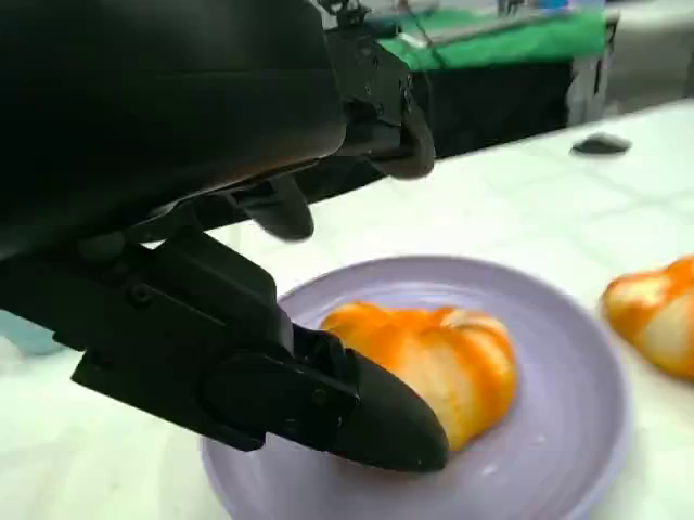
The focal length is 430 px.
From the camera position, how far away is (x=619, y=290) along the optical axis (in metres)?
0.226

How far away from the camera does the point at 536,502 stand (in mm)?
164

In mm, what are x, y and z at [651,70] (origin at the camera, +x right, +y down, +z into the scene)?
(598, -385, 846)

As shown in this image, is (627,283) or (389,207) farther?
(389,207)

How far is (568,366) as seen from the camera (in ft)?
0.687

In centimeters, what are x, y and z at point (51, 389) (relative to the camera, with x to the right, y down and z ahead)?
(-20.3, 8.6, 28.4)

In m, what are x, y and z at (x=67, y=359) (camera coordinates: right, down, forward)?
(-0.211, 0.072, 0.312)

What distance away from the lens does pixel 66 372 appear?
0.298m

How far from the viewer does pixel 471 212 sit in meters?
0.397

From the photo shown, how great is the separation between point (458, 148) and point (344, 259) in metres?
0.506

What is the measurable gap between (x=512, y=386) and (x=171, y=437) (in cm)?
18.0

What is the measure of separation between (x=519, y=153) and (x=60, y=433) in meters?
0.504

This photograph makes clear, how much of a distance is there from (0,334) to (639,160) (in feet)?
1.918

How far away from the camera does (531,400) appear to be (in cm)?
20.4

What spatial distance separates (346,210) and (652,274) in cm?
28.9

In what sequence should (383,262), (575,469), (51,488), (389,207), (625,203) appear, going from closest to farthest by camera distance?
(575,469), (51,488), (383,262), (625,203), (389,207)

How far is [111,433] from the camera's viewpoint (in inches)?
9.51

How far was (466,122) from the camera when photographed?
76.6 centimetres

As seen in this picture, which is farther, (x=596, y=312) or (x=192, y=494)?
(x=596, y=312)

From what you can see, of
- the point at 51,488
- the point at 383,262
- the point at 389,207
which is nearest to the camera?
the point at 51,488

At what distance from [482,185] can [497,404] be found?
0.303 metres

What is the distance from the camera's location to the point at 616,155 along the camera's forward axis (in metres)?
0.448
